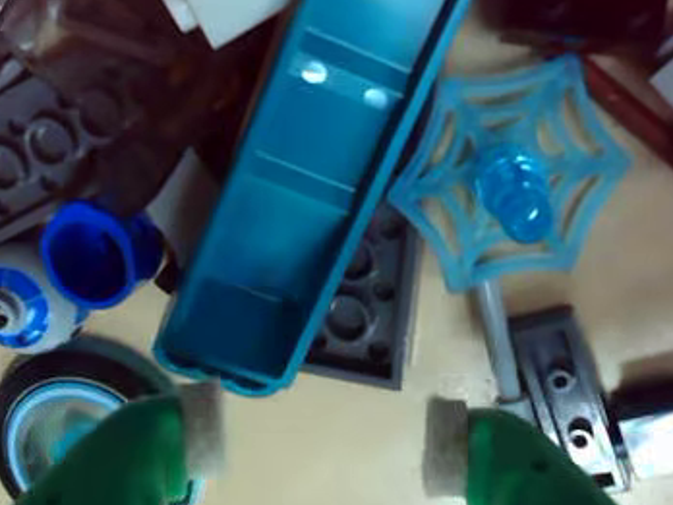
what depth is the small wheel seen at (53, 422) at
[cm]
Close to 18.7 cm.

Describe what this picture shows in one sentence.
A close-up of assorted plastic toy building pieces scattered on a beige surface, with the green, grey-tipped fingers of a gripper at the bottom edge.

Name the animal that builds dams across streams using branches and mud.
The beaver builds dams from branches and mud.

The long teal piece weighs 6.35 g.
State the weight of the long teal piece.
6.35 g

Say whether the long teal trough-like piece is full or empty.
Empty

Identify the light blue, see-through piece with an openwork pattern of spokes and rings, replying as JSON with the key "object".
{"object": "toy spider web"}

